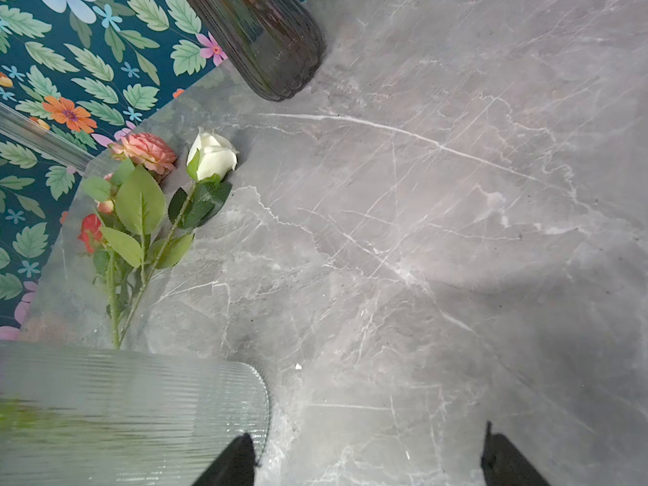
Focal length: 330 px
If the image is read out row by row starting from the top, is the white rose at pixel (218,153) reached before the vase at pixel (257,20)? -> No.
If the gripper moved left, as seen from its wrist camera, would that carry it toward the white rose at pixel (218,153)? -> Yes.
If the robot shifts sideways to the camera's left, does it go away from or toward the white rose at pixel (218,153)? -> Toward.
